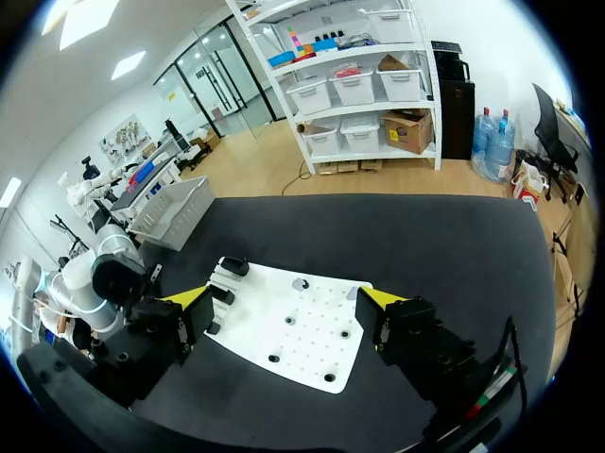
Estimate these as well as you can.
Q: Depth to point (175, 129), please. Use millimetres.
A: 3307 mm, roughly.
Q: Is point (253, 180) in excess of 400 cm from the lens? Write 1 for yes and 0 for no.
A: 0
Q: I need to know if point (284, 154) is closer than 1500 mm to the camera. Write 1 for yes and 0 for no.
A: 0
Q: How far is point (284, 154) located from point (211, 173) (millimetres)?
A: Around 1330 mm.
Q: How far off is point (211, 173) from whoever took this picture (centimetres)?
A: I'd say 295.9 cm.
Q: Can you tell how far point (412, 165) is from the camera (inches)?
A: Roughly 55.2 in.
